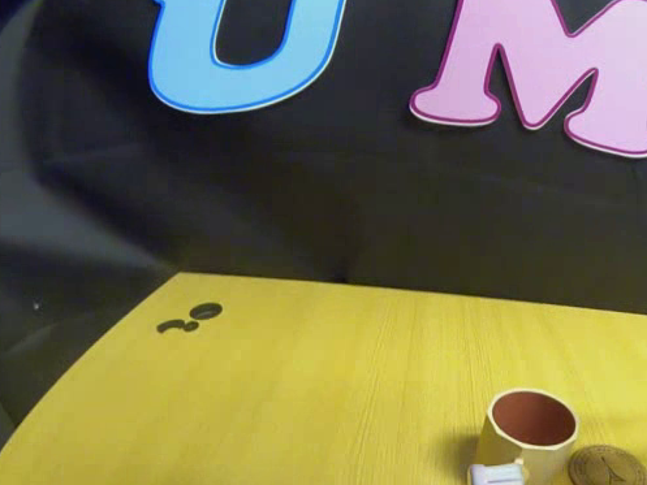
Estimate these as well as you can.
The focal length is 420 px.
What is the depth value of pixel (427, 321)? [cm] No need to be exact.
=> In this image, the depth of pixel (427, 321) is roughly 59cm.
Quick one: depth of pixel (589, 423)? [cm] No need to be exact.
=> The distance from the camera to pixel (589, 423) comes out to 35cm.
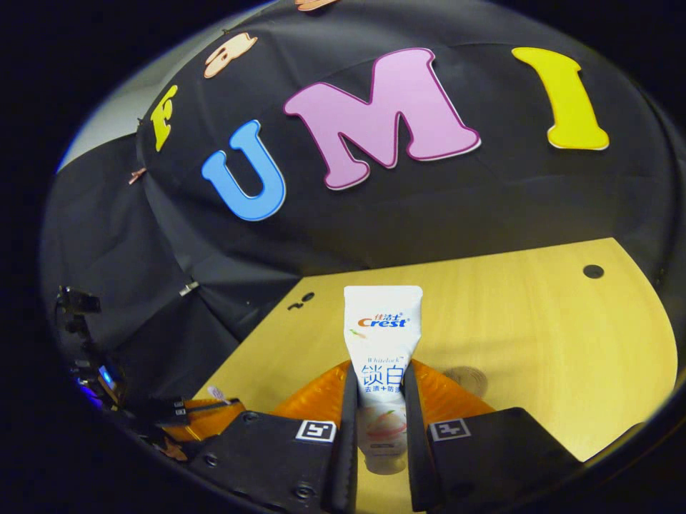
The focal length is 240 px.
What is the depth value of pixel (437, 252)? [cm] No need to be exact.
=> In this image, the depth of pixel (437, 252) is roughly 56cm.
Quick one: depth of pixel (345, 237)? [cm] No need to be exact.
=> The distance from the camera to pixel (345, 237) comes out to 64cm.
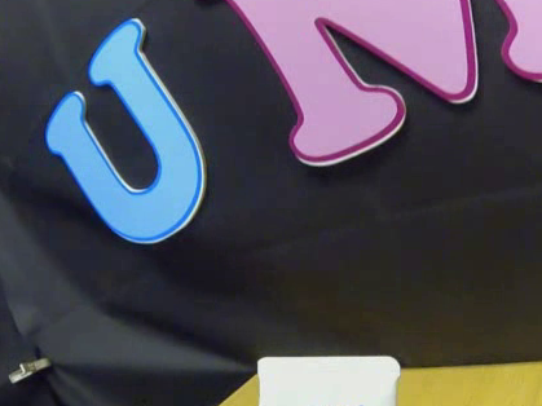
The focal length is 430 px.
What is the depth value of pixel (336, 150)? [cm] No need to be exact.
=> In this image, the depth of pixel (336, 150) is roughly 38cm.
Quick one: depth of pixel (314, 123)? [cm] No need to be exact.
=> The distance from the camera to pixel (314, 123) comes out to 38cm.
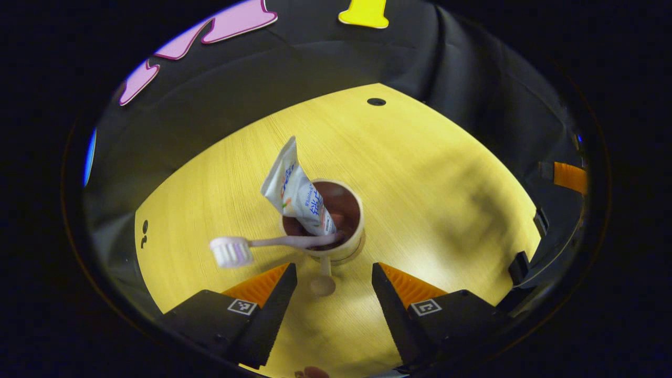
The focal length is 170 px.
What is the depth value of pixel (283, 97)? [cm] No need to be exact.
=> In this image, the depth of pixel (283, 97) is roughly 37cm.
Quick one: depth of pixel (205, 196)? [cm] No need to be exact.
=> The distance from the camera to pixel (205, 196) comes out to 30cm.
